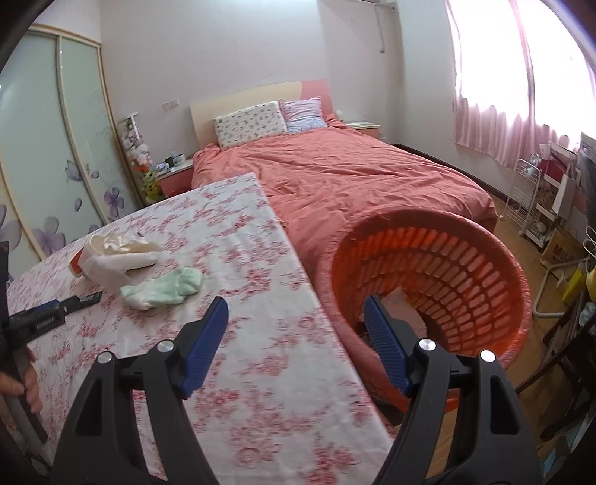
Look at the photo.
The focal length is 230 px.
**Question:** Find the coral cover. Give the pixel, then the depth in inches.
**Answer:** (x=354, y=179), 40.3 inches

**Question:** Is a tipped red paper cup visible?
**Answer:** No

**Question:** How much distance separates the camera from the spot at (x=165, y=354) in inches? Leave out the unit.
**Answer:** 2.5

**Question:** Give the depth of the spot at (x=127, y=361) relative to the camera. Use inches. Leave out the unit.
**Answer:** 2.4

